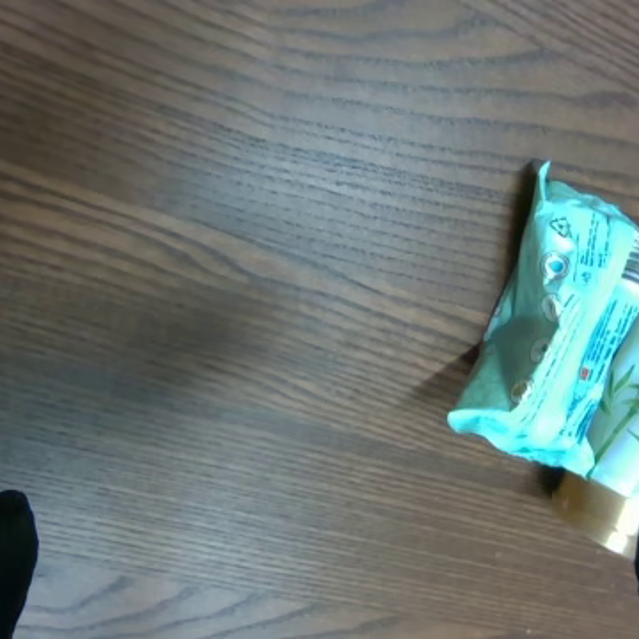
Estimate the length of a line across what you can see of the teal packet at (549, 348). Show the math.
Real span ~ 12.1 cm
Endpoints: (509, 451), (608, 202)
Apparent span = sqrt((608 - 509)**2 + (451 - 202)**2) = 268 px
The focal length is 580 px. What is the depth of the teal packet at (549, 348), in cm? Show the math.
Depth = focal length * real span / apparent span = 580 * 12.1 / 268 = 26.2 cm
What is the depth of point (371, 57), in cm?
23.4
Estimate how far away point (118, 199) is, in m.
0.22
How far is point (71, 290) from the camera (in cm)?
22.8
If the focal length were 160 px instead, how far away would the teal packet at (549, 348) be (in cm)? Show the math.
Depth = focal length * real span / apparent span = 160 * 12.1 / 268 = 7.2 cm
